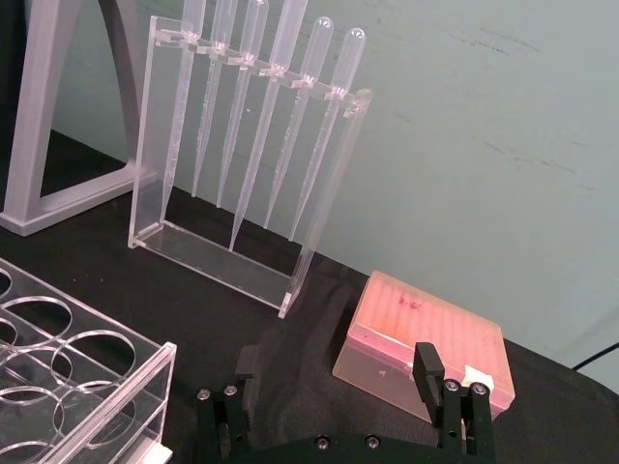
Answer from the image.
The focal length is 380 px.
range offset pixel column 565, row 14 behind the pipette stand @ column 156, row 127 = 0.20 m
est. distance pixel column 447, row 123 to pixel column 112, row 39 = 0.47 m
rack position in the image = column 88, row 371
